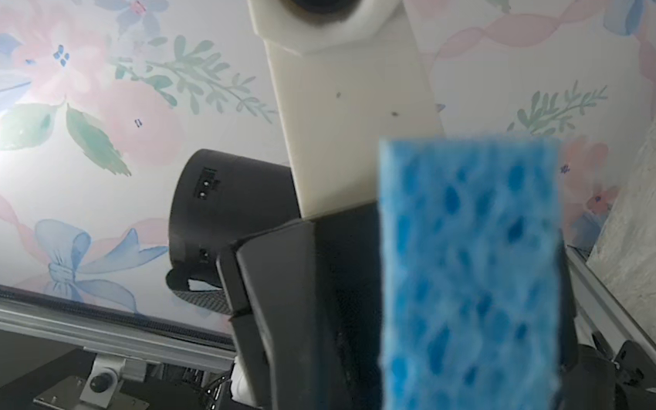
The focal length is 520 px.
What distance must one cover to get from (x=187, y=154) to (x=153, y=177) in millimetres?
50

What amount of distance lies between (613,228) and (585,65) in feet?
0.650

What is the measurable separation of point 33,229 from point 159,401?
26.9cm

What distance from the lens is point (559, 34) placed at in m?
0.608

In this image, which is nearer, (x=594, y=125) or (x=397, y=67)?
(x=397, y=67)

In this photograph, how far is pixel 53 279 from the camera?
0.763 metres

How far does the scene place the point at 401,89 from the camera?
14.4cm

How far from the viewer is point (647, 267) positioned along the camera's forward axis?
0.518 metres

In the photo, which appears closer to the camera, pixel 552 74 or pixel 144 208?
pixel 552 74

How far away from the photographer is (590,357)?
1.312 feet

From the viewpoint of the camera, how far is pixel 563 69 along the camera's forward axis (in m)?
0.621

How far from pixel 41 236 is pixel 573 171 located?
0.684m

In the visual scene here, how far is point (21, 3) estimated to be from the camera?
2.072 ft

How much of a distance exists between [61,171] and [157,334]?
22.6 cm

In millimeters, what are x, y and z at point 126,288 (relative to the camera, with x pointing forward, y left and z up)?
(761, 254, -108)

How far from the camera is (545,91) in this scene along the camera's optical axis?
0.632 m

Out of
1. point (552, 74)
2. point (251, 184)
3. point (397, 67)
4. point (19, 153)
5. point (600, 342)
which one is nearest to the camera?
point (397, 67)

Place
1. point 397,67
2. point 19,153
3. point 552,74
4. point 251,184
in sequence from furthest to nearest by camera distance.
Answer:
point 19,153 → point 552,74 → point 251,184 → point 397,67

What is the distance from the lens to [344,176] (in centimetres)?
14.9

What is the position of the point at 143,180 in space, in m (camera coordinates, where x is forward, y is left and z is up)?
(0.697, 0.209, 0.023)

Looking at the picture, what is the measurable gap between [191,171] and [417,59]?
0.423 ft

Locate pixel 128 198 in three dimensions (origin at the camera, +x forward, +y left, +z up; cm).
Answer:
(70.9, 23.0, 0.2)
